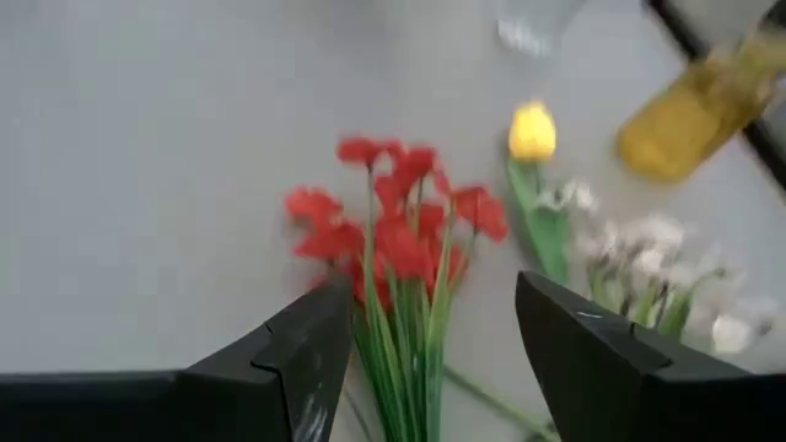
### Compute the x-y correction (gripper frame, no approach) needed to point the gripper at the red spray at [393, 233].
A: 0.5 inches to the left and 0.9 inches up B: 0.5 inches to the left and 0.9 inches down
B

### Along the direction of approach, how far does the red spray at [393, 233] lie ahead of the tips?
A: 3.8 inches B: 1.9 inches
A

